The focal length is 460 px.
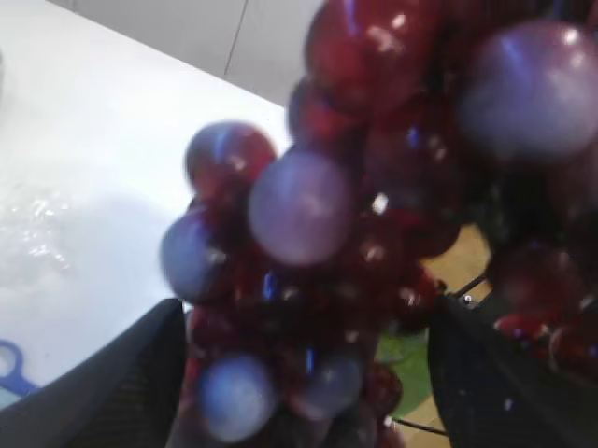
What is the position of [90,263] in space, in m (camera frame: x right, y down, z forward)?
(-0.166, 0.044, 0.367)

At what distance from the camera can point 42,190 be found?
39.7 cm

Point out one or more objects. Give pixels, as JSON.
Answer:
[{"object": "berries", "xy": [374, 216]}]

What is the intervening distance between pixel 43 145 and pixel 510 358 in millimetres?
453

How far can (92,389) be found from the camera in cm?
7.7

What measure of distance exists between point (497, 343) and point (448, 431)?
1.13 inches

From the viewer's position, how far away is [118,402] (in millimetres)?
80

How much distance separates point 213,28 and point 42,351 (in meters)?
0.66

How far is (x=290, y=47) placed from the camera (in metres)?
0.83

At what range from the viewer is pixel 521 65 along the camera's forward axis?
2.96 inches

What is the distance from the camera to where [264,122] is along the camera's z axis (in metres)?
0.59

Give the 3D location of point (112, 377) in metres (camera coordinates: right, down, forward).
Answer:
(-0.033, 0.030, 0.081)

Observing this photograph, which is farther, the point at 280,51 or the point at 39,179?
the point at 280,51

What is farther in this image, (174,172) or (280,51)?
(280,51)

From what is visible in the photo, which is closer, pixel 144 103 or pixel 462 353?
pixel 462 353

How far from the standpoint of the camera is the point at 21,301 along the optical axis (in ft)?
1.07

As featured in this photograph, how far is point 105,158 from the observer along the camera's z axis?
449 millimetres
